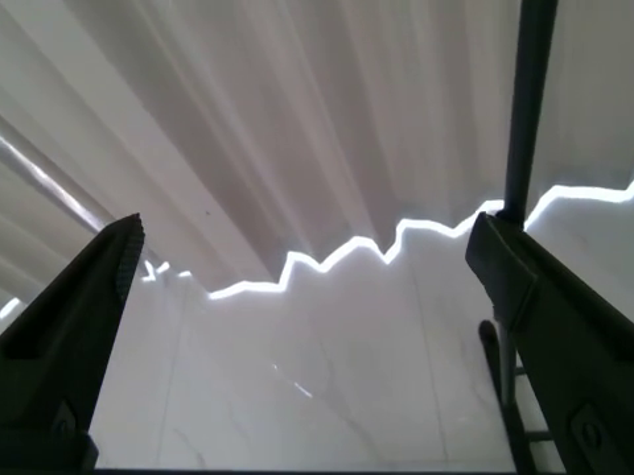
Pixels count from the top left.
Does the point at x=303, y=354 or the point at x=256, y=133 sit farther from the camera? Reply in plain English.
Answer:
The point at x=303, y=354 is farther.
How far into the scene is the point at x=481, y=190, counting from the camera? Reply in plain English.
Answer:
1176 millimetres from the camera.
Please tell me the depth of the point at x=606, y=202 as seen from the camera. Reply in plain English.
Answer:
About 1138 millimetres from the camera.
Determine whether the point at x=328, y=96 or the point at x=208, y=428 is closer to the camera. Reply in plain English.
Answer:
Should be the point at x=328, y=96.
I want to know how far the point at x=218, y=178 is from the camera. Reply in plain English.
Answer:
Looks like 1065 millimetres.
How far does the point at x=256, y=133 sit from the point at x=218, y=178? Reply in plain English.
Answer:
Best guess: 167 millimetres.
